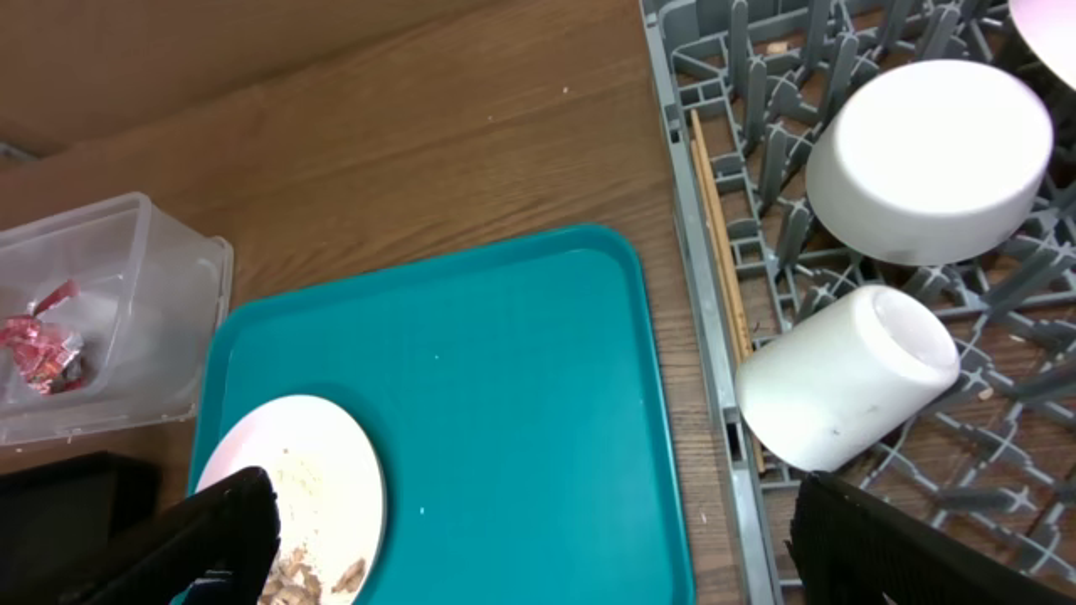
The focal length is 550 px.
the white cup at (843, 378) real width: 0.063 m
